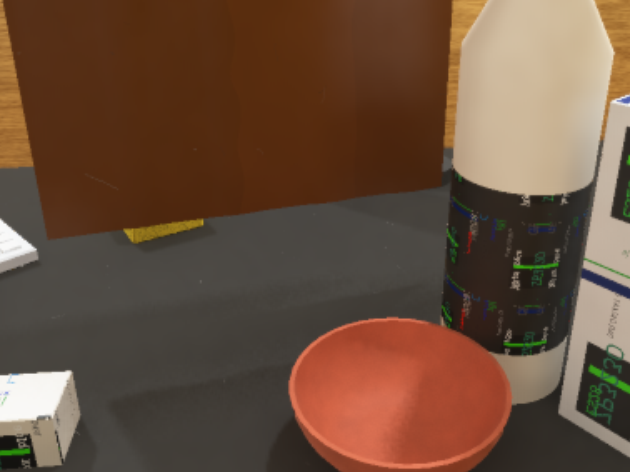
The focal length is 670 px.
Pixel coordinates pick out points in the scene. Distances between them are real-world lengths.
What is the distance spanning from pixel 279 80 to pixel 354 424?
24.3 cm

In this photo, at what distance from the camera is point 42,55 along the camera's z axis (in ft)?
1.428

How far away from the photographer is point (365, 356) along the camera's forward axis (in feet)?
1.539

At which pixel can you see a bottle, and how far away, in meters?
(525, 155), 0.376 meters

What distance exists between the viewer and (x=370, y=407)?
0.453 meters

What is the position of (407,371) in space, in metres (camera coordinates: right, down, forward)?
(0.064, 0.092, 0.468)

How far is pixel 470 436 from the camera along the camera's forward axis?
0.419 metres

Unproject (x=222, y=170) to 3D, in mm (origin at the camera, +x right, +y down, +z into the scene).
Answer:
(-68, -49, 503)

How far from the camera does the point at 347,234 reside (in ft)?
2.226

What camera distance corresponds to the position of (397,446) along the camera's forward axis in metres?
0.424

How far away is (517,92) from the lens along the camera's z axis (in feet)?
1.188

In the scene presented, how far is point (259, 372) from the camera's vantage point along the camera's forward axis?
494 millimetres

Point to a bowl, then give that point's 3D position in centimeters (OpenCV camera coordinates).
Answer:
(400, 402), at (5.8, 11.1, 45.7)
